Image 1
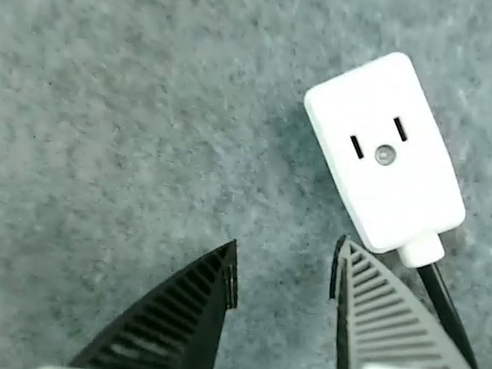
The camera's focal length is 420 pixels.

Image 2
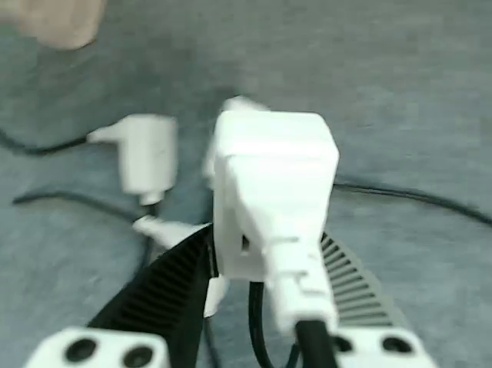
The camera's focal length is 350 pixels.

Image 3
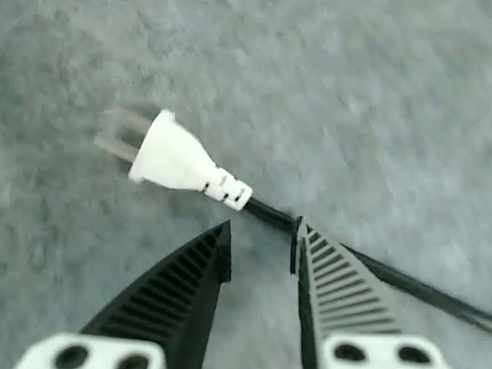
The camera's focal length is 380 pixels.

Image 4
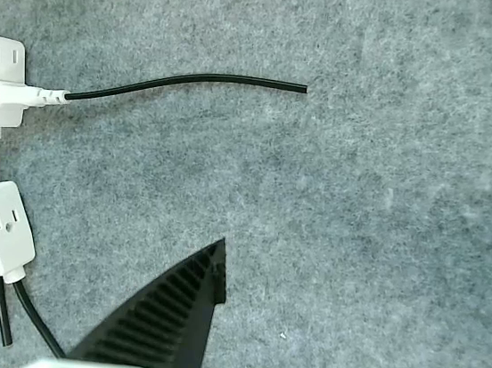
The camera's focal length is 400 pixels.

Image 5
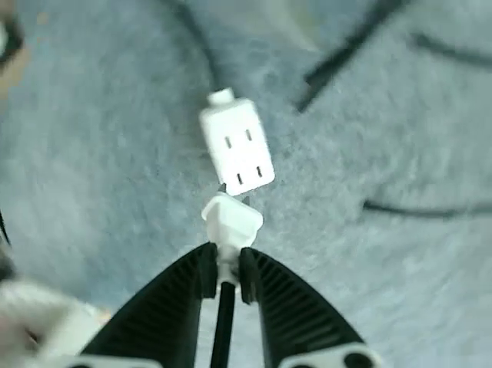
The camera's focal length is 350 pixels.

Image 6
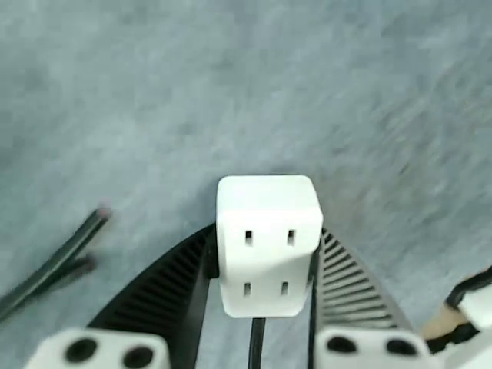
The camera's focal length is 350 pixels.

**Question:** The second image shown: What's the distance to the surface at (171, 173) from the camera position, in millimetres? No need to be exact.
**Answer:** 228 millimetres or so.

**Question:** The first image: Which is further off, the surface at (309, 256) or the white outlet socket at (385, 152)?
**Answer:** The surface at (309, 256) is the farther one.

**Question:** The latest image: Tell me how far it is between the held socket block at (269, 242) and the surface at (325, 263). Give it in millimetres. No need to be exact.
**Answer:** It comes to 18 millimetres.

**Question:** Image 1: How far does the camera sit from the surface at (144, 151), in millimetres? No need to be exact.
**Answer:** Maybe 148 millimetres.

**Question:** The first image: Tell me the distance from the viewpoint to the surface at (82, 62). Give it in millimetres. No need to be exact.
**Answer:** 154 millimetres or so.

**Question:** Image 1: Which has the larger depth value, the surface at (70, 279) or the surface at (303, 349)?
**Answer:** The surface at (70, 279) is deeper.

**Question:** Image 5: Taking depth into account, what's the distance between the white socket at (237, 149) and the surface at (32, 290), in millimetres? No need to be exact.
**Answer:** Around 175 millimetres.

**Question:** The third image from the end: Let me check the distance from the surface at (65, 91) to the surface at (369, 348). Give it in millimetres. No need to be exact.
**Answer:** approx 201 millimetres

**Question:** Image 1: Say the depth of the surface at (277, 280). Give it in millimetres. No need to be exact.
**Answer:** 137 millimetres from the camera.

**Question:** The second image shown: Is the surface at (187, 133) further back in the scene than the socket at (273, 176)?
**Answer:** Yes.

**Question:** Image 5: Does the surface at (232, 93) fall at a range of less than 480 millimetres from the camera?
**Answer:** Yes.

